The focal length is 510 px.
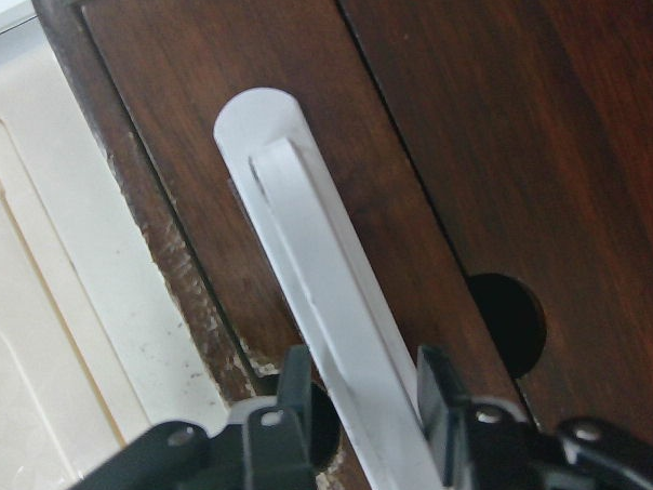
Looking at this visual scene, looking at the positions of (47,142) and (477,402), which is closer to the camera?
(477,402)

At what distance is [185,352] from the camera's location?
17.6 centimetres

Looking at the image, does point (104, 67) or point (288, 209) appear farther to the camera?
point (104, 67)

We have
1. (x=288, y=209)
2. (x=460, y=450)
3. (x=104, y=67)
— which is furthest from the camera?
(x=104, y=67)

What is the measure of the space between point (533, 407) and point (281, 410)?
0.102 meters

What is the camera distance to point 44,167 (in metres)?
0.173

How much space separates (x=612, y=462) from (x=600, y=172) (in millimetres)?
108

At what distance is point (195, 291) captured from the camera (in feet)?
0.552

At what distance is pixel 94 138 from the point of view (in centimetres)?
17.2

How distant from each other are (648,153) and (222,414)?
0.171 metres

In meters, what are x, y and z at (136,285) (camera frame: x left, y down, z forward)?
(0.065, 0.014, 0.175)

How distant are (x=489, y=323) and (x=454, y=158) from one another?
0.187 feet

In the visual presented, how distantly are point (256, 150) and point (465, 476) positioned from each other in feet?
0.360

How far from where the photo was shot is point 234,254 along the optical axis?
0.550ft

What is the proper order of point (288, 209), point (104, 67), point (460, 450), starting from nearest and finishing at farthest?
point (460, 450) → point (288, 209) → point (104, 67)

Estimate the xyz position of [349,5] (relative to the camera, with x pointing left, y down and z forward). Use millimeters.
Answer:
(-8, -79, 166)

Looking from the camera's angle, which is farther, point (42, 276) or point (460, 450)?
point (42, 276)

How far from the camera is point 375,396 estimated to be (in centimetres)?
14.3

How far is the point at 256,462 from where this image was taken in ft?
0.285

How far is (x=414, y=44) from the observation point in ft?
0.547

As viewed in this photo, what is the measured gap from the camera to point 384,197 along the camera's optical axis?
16.8 centimetres

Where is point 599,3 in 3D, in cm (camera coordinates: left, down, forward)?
(-9.1, -8.0, 16.7)

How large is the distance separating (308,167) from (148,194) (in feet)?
0.178
